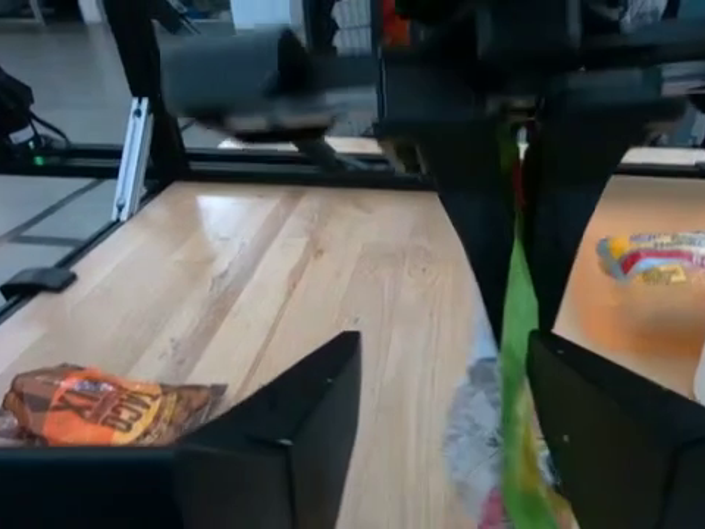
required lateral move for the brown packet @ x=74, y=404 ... Left
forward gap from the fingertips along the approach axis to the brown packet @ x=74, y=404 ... 14.5 centimetres
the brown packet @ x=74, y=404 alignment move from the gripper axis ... 21.0 centimetres to the left, 12.6 centimetres down
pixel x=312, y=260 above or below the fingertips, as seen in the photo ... Above
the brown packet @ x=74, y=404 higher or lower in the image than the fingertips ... Lower
